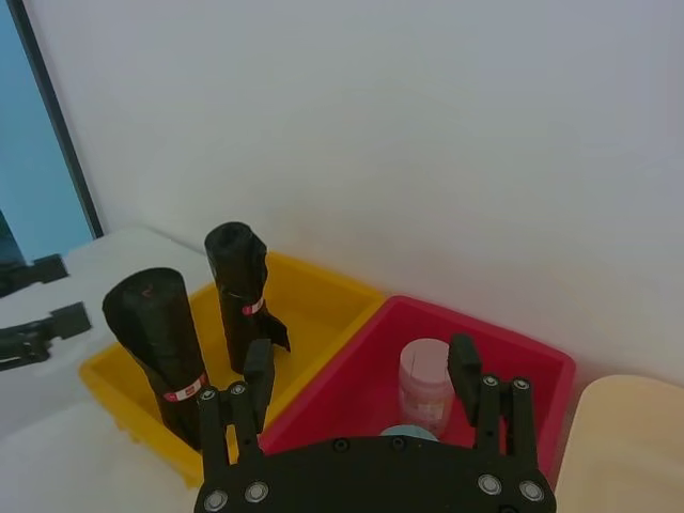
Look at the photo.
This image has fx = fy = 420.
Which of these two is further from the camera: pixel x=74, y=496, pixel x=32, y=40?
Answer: Pixel x=32, y=40
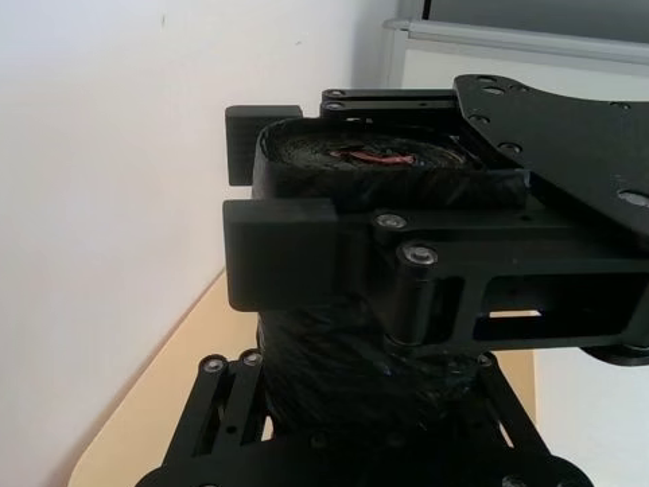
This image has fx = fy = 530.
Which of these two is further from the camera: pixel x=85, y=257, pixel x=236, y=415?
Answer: Pixel x=85, y=257
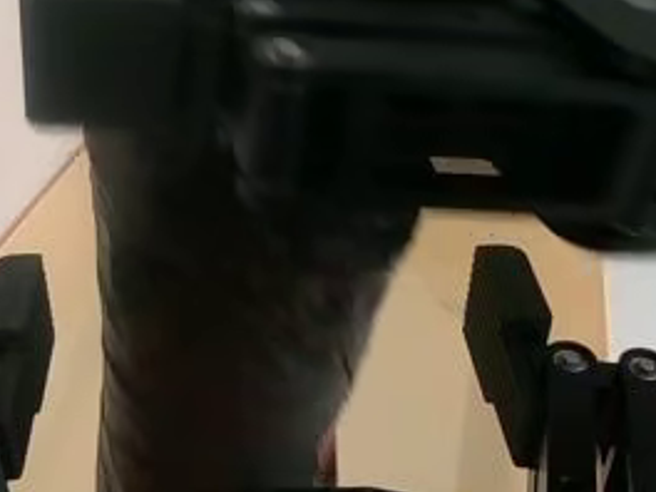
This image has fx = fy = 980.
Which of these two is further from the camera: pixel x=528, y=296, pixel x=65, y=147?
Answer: Pixel x=65, y=147
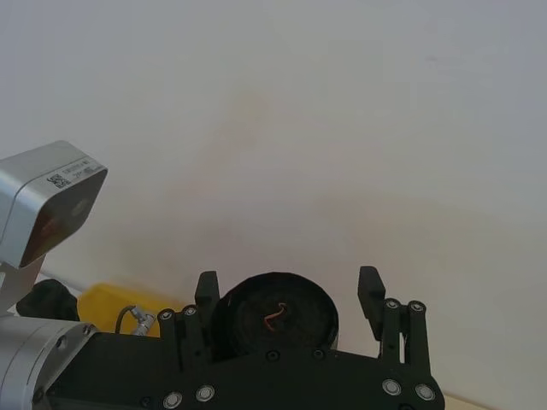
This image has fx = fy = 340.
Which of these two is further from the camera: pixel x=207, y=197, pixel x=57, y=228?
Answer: Pixel x=207, y=197
